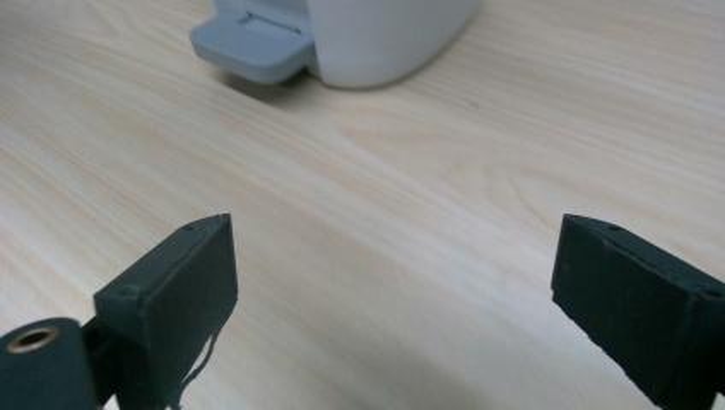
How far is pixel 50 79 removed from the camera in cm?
23.7

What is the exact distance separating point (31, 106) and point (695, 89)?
1.279ft

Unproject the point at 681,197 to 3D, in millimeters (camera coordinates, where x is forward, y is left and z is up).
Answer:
(168, -146, 3)

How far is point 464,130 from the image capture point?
0.648 feet

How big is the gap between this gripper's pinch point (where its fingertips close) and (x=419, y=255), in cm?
4.7

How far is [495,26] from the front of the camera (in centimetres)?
25.8

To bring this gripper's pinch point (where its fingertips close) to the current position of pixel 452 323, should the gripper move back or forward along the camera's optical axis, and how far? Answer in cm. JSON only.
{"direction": "forward", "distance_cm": 2.5}

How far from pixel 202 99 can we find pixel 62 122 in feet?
0.261

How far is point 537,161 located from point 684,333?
133 mm

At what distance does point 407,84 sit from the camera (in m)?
0.222

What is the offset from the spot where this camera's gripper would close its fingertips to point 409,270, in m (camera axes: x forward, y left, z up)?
(0.038, -0.010, -0.020)

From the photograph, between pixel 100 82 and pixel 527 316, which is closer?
pixel 527 316

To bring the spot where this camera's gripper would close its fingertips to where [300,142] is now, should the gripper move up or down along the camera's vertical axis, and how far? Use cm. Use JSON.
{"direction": "up", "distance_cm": 3.9}

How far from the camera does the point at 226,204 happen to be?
0.173m

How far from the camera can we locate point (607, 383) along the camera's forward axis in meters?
0.124

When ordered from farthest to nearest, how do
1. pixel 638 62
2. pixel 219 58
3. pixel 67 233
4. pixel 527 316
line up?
pixel 638 62 → pixel 219 58 → pixel 67 233 → pixel 527 316

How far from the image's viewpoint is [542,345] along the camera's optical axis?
13.2cm

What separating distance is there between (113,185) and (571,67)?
267mm

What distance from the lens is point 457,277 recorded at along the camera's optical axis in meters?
0.148

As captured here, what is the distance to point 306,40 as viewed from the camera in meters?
0.198

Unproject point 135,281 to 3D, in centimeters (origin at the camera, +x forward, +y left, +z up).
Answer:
(6.2, 3.8, -1.3)

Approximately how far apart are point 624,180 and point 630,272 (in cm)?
12.9

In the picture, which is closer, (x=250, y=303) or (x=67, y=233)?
(x=250, y=303)

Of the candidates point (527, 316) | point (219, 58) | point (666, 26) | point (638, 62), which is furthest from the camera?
point (666, 26)

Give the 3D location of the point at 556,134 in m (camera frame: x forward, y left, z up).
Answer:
(0.195, -0.102, 0.037)

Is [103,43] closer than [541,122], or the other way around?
[541,122]

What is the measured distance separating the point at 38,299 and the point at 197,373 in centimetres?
7.7
